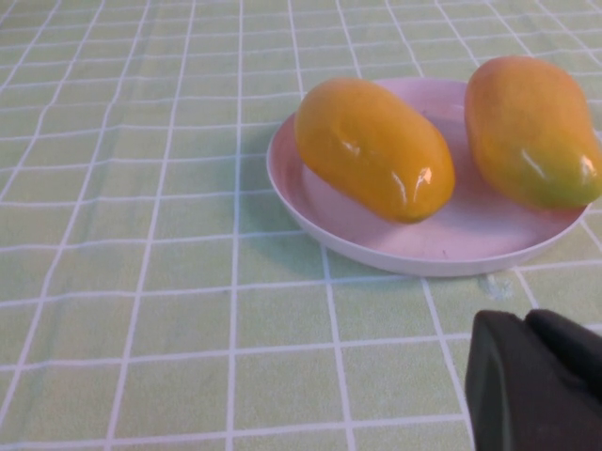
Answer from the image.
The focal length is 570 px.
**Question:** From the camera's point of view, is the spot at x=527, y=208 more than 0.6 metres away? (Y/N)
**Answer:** N

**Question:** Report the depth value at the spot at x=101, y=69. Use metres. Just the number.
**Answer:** 0.485

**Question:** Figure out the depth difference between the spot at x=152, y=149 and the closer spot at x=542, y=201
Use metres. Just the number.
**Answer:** 0.091

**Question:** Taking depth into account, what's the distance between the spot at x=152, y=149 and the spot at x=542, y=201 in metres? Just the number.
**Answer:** 0.248

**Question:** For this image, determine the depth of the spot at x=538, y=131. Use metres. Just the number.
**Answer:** 0.297

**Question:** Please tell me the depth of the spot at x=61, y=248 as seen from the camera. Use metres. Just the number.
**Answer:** 0.320

